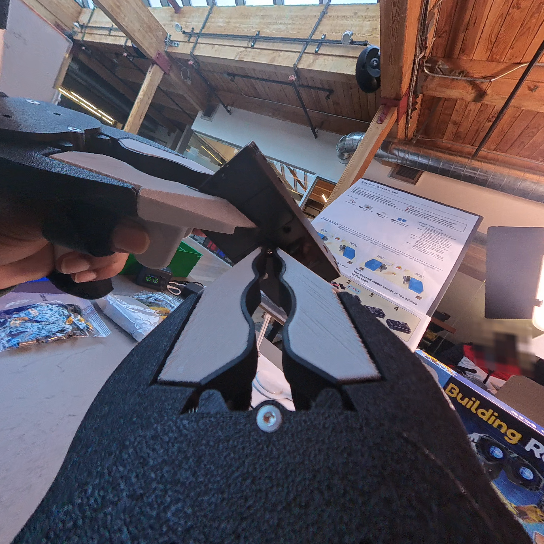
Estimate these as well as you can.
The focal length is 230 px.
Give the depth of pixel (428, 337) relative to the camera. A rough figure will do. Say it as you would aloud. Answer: Nine feet.
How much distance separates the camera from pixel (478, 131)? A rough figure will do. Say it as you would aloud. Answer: Ten feet.
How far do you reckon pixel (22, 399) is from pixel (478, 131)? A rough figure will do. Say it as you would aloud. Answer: Fifteen feet.
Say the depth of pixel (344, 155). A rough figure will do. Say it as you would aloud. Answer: Twelve feet.
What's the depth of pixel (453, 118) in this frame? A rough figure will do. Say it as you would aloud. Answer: Ten feet.
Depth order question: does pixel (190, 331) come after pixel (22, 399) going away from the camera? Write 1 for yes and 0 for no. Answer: 0
